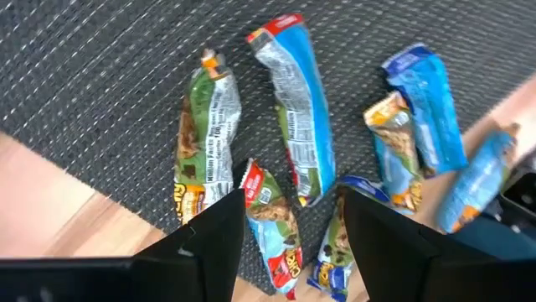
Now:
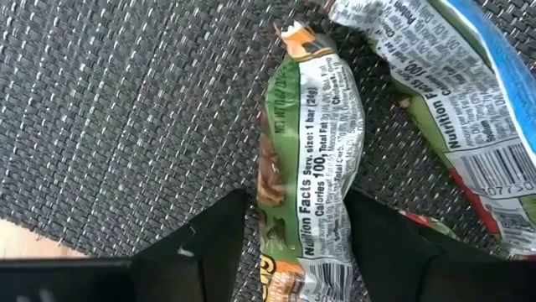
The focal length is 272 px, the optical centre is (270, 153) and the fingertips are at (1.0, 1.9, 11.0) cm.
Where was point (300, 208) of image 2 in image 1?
[208, 155]
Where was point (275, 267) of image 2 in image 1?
[186, 190]
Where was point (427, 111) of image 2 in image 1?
[286, 116]
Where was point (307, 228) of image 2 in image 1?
[211, 165]
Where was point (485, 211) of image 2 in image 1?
[295, 173]
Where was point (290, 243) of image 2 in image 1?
[197, 177]
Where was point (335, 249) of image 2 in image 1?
[225, 175]
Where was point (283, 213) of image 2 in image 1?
[195, 160]
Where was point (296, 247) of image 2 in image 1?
[202, 178]
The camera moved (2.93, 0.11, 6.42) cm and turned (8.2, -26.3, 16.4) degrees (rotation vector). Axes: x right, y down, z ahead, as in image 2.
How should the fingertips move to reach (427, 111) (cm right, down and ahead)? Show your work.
Match in image 1: (286, 116)
Lens distortion: small
With the camera's turn undone = (286, 116) rotated by (-8.2, 26.3, -16.4) degrees = (415, 130)
Parallax in y = 130 − 111 = 19 px
Pixels from centre = 130 − 153 = -23 px
Depth = (focal length × move down − pixels from centre × move ahead) / parallax = (272 × 0.11 − (-23) × 6.42) / 19 = (29.92 − (-147.66)) / 19 = 177.58 / 19 = 9.3 cm
Right of the camera = (x − centre x) × depth / focal length = (427 − 270) × 9.3 / 272 = 5.4 cm
Down from the camera = (y − centre y) × depth / focal length = (111 − 153) × 9.3 / 272 = -1.4 cm
Offset = (right, down, depth) − fingertips = (5.4, -1.4, 9.3) − (1.0, 1.9, 11.0) = (4.4, -3.3, -1.7) cm
If I closed now, would that point be between the fingertips? no
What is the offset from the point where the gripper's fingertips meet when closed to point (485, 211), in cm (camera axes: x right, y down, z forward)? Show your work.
Match in image 1: (295, 173)
Lens distortion: small, but the shift is too small to rely on once the turn is undone
Depth ≈ 9.6 cm
Right of the camera = (x − centre x) × depth / focal length = (485 − 270) × 9.6 / 272 = 7.6 cm
Down from the camera = (y − centre y) × depth / focal length = (211 − 153) × 9.6 / 272 = 2.0 cm
Offset = (right, down, depth) − fingertips = (7.6, 2.0, 9.6) − (1.0, 1.9, 11.0) = (6.6, 0.1, -1.4) cm
If I closed now, would that point be between the fingertips? no
